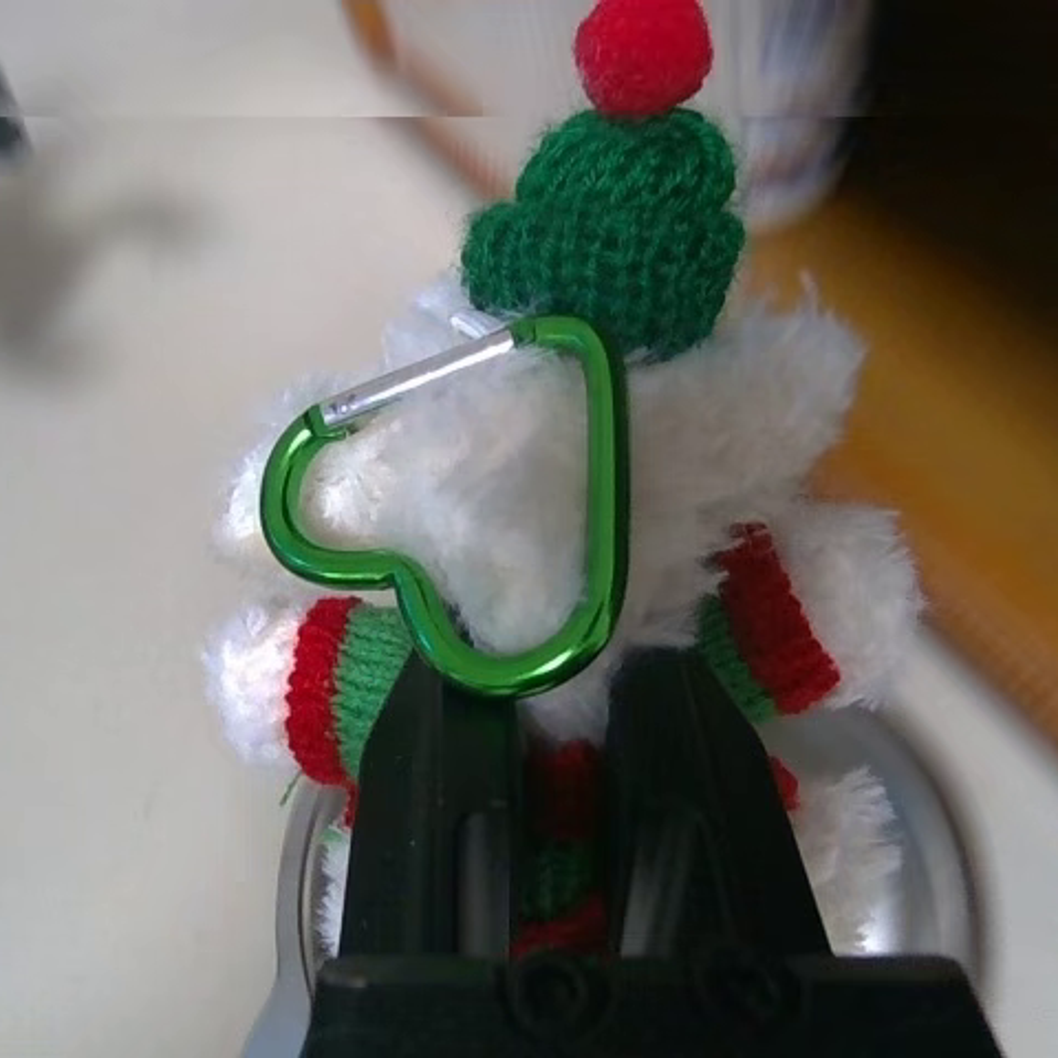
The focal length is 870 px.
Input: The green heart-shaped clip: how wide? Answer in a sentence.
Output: My estimate is 3.9 centimeters.
